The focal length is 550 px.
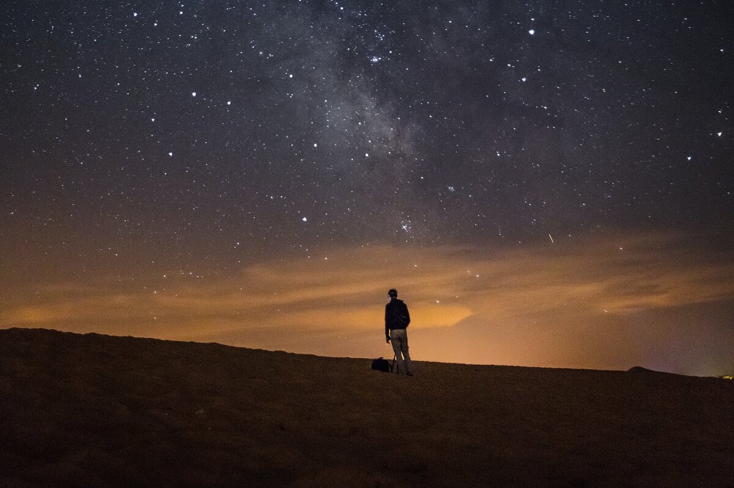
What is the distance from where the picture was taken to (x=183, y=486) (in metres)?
3.94

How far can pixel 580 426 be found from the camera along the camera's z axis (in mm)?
7301

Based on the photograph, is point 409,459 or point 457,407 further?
point 457,407

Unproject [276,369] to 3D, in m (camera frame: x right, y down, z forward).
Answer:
(-1.53, 2.14, 9.25)

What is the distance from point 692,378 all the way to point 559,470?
10.3m

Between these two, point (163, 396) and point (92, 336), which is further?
point (92, 336)

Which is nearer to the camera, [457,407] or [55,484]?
[55,484]

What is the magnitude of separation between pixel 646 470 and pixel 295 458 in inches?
134

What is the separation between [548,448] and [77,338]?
7455 millimetres

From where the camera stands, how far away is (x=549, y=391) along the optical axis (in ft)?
33.0

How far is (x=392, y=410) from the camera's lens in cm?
713

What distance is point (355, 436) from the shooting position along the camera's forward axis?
5.80 m

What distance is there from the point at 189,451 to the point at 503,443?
3360 millimetres

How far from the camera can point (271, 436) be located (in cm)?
536

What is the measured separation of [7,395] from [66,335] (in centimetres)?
401

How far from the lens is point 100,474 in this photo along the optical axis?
12.8 feet

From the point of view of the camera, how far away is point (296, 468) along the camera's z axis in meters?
4.52

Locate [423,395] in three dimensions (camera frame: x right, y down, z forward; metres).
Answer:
(0.87, 2.33, 8.39)

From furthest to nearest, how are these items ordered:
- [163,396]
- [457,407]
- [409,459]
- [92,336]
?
1. [92,336]
2. [457,407]
3. [163,396]
4. [409,459]

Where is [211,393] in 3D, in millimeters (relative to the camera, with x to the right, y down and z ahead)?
(-1955, 1874, 6852)

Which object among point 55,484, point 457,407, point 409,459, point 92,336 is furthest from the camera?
point 92,336

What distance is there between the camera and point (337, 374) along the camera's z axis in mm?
9461

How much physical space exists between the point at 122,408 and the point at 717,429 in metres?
7.66
